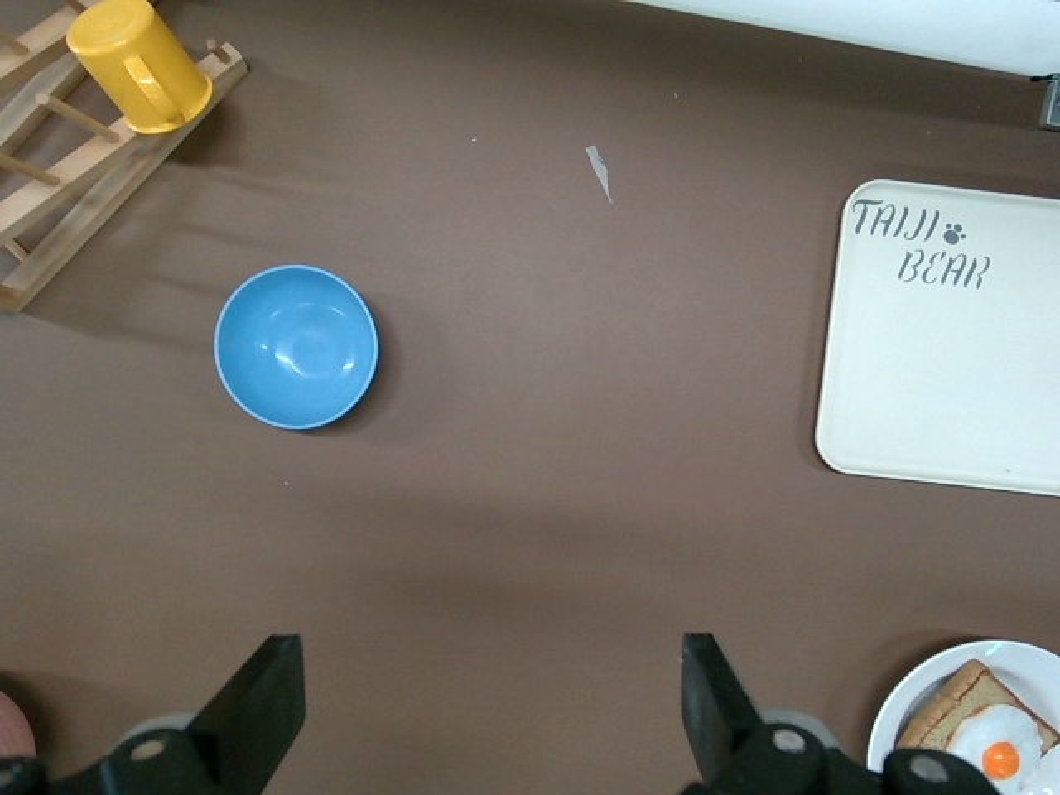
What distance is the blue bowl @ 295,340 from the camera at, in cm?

About 55.8 centimeters.

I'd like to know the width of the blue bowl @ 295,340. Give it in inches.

The blue bowl @ 295,340: about 5.1 inches.

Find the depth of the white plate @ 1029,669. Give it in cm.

The camera is 56.1 centimeters from the white plate @ 1029,669.

